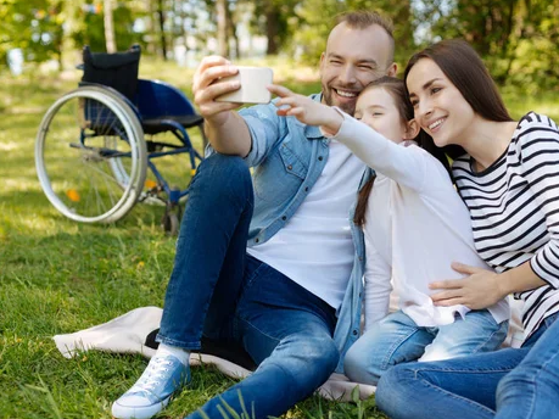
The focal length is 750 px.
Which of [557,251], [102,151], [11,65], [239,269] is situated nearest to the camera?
[557,251]

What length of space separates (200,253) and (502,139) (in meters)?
0.84

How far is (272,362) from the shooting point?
5.89 ft

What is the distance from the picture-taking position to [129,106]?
3.74 meters

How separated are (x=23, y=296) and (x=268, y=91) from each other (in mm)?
1581

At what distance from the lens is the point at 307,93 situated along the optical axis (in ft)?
30.9

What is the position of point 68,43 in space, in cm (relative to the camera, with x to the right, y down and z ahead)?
(-516, -407, 1846)

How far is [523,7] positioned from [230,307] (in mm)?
7739

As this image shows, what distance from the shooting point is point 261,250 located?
7.20 ft

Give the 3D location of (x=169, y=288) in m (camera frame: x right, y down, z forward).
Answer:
(-0.29, 0.21, 2.00)

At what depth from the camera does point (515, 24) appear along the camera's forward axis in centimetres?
879

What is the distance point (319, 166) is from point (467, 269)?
0.54 metres

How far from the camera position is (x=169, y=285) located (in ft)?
6.55

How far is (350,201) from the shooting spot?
2.22m

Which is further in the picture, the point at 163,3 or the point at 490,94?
the point at 163,3

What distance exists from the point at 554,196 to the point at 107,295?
178 cm

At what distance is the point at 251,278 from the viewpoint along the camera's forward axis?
213cm

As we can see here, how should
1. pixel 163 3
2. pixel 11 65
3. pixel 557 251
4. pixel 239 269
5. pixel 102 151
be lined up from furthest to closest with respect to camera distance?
pixel 163 3 > pixel 11 65 > pixel 102 151 > pixel 239 269 > pixel 557 251

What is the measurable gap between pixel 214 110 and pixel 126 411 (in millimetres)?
772

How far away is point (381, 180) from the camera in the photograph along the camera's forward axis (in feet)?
6.88

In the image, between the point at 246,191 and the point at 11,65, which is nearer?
the point at 246,191

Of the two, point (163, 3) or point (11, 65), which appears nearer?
point (11, 65)

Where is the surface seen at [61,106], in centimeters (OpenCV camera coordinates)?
(-118, -56, 408)
